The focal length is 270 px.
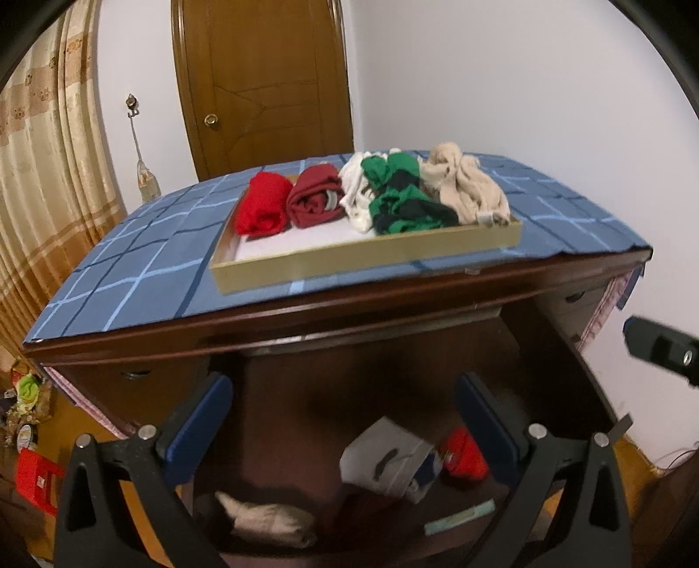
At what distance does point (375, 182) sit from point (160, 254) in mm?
291

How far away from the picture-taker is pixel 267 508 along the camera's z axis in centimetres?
17.3

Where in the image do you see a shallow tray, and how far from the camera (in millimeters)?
[367,258], 220 millimeters

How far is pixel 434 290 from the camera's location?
8.55 inches

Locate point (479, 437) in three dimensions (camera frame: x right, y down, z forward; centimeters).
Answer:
(4.7, 4.7, 7.4)

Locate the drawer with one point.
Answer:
(459, 520)

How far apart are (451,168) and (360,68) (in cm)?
136.5

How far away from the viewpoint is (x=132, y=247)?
1.137 ft

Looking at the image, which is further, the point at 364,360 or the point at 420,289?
the point at 364,360

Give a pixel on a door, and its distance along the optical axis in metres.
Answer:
(262, 83), 0.956 metres

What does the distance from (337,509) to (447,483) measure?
111 mm

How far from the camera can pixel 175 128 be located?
890 mm

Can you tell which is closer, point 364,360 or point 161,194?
point 364,360

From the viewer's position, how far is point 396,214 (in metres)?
0.24

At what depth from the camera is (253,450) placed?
249 millimetres

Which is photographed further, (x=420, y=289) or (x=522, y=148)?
(x=522, y=148)

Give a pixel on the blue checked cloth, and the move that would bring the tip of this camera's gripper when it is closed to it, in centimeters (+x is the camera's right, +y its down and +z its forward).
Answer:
(131, 280), offset (-26.6, -5.9, 13.2)

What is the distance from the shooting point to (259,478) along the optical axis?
224mm

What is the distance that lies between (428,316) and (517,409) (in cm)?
17.6

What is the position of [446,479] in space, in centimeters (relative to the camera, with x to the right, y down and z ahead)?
(10.4, 18.1, 20.9)

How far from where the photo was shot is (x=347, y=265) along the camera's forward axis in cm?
22.1
